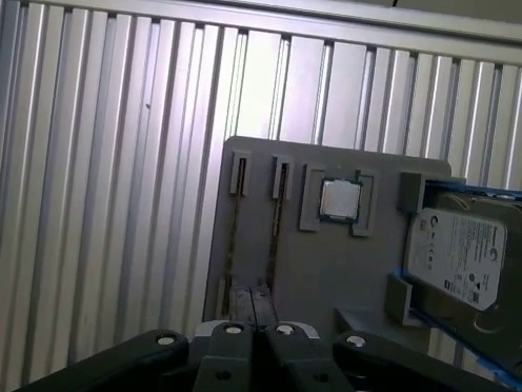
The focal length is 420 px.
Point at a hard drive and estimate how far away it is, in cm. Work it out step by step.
Position in the image: (472, 265)
Edge pixels: (479, 188), (479, 355)
Apparent size = 355 - 188 = 167 px
True size: about 10.9 cm
Distance = focal length * true size / apparent size = 420 * 10.9 / 167 = 27.4 cm
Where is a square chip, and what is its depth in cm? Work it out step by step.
Position in the image: (337, 197)
Edge pixels: (336, 221), (342, 180)
Apparent size = sqrt((342 - 336)^2 + (221 - 180)^2) = 41 px
True size: about 3.6 cm
Distance = focal length * true size / apparent size = 420 * 3.6 / 41 = 36.9 cm
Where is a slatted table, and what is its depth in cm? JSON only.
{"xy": [93, 229], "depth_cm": 37.6}
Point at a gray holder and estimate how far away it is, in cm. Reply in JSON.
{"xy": [303, 271], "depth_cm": 37.3}
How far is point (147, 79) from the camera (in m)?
0.378
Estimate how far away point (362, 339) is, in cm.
10.4
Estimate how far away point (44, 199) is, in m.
0.377
